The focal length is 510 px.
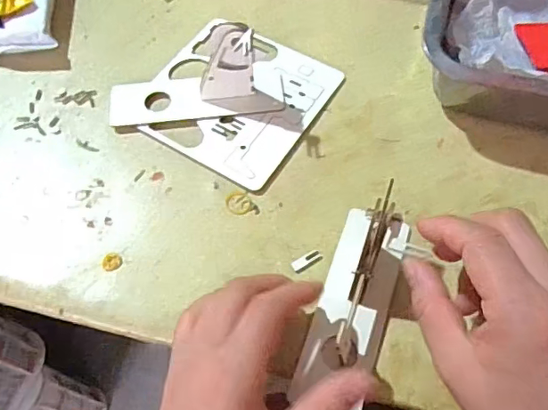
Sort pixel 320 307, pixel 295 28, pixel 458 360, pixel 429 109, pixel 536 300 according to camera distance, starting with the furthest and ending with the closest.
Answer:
1. pixel 295 28
2. pixel 429 109
3. pixel 320 307
4. pixel 458 360
5. pixel 536 300

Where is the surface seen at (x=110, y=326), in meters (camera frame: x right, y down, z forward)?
(-0.110, 0.082, 0.345)

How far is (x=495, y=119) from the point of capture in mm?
422

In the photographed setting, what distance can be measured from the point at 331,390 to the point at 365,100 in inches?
10.10

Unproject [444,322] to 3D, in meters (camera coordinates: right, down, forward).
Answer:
(0.091, 0.063, 0.277)

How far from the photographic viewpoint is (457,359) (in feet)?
0.876

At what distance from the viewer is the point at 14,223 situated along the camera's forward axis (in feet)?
1.266

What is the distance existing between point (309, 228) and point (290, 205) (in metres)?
0.024

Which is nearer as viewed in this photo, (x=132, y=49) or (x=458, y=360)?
(x=458, y=360)

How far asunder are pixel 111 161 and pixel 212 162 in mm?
83

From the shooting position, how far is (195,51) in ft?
1.542

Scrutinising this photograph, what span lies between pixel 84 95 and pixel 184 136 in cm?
10.7

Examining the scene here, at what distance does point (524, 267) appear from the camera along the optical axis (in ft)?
0.833

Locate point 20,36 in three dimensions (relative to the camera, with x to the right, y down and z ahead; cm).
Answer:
(-22.9, -15.3, 45.7)

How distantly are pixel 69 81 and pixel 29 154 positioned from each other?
82 millimetres

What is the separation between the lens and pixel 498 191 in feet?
1.305

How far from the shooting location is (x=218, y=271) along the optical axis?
37.0cm

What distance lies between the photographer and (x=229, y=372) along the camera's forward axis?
0.874 feet

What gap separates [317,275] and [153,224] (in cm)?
12.8

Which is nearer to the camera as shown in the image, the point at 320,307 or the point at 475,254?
the point at 475,254

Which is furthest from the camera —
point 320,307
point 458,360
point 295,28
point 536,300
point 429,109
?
point 295,28

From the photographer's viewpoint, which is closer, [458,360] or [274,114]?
[458,360]

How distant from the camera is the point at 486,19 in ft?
1.482
